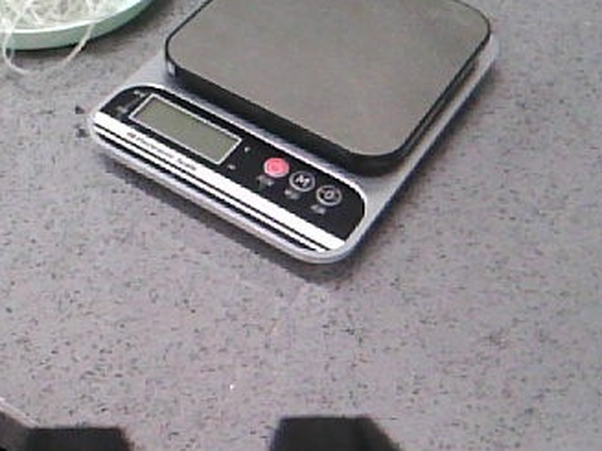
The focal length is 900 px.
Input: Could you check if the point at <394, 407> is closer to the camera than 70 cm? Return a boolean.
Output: true
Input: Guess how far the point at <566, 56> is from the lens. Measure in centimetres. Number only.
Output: 56.3
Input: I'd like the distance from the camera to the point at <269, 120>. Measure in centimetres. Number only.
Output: 44.4
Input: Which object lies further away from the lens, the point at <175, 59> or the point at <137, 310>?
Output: point at <175, 59>
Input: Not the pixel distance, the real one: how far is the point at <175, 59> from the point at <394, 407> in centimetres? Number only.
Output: 20.1
